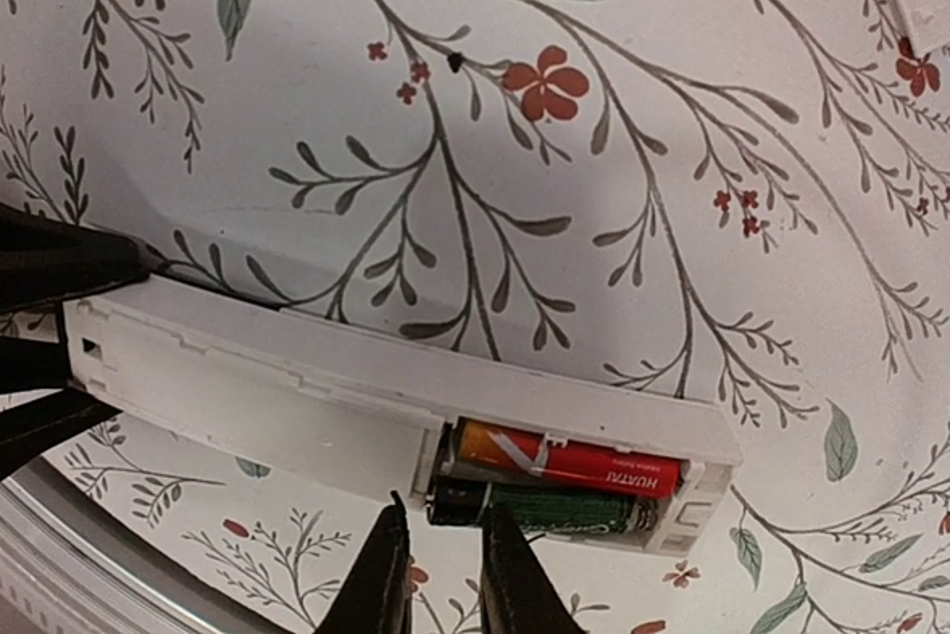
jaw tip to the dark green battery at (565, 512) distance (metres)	0.023
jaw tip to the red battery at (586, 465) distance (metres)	0.029
